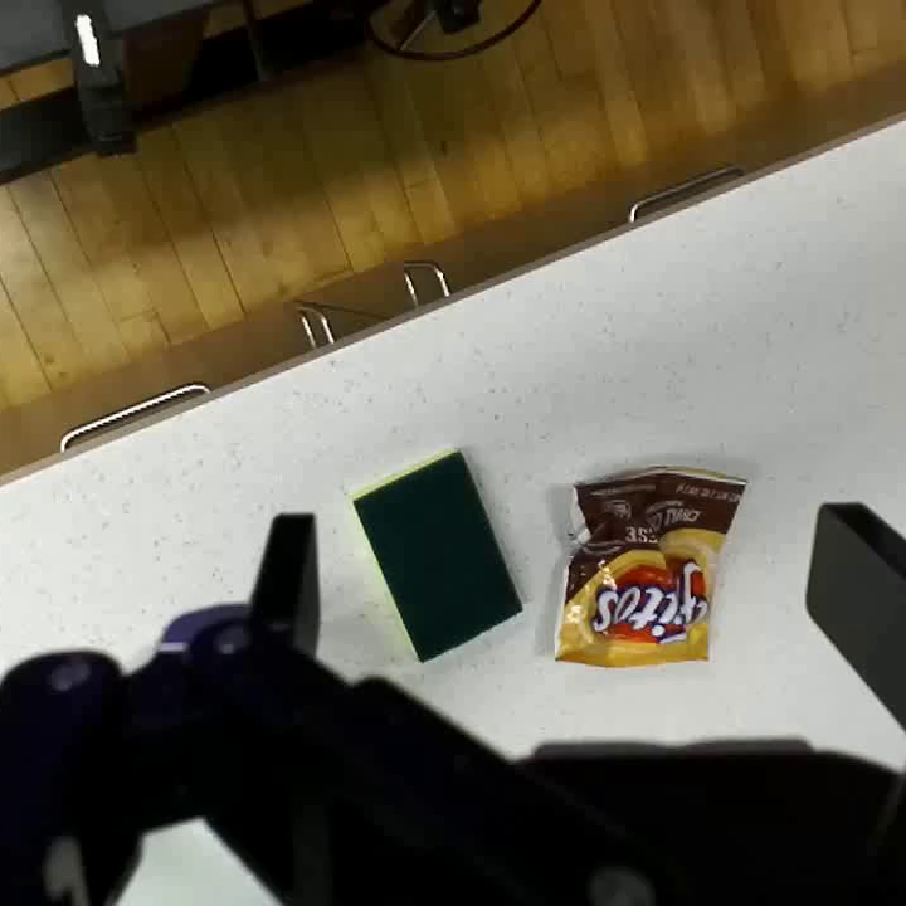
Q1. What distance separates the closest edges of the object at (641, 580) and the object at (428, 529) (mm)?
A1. 26 millimetres

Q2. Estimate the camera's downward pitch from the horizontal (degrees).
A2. 68 degrees

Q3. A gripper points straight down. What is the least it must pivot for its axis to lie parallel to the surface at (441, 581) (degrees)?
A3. 90 degrees

